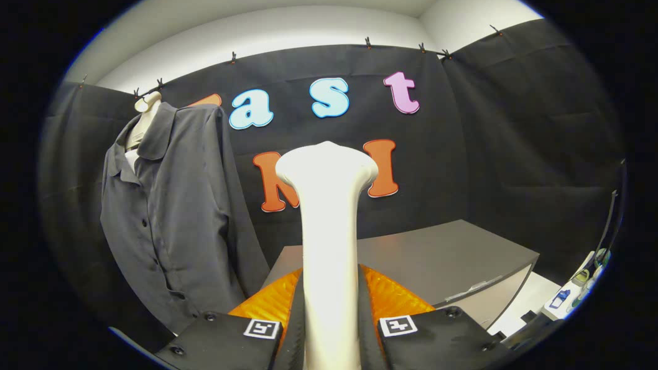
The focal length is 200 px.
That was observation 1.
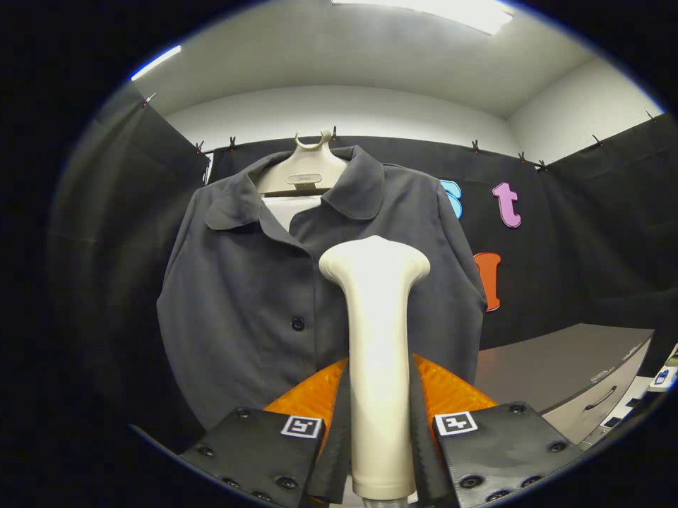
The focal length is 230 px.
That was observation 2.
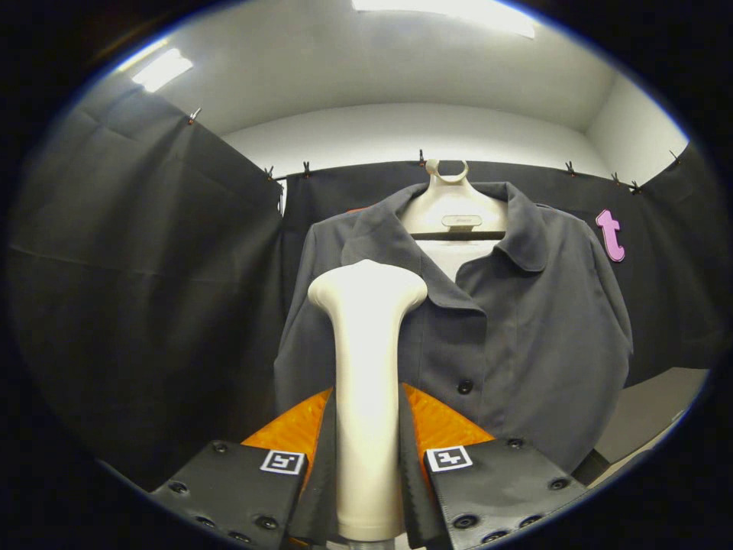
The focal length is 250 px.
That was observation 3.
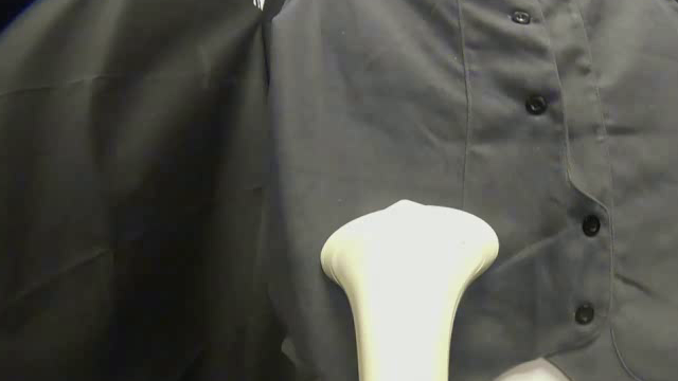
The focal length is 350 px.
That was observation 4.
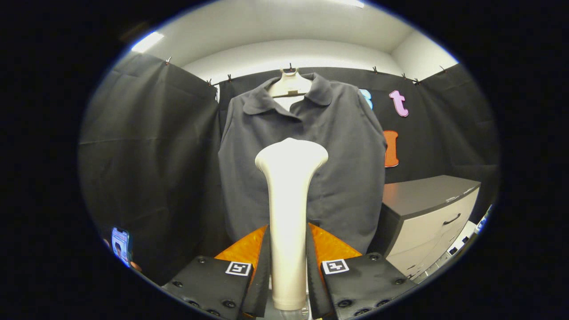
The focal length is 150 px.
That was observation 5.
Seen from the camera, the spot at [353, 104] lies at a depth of 36 cm.
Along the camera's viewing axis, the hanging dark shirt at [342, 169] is 34 cm out.
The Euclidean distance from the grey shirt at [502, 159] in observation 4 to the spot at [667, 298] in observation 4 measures 19 cm.
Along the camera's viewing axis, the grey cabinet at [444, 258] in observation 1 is 37 cm out.
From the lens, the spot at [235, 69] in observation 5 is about 140 cm away.
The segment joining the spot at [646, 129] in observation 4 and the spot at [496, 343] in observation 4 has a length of 24 cm.
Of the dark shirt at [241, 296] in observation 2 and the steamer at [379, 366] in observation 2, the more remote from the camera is the dark shirt.
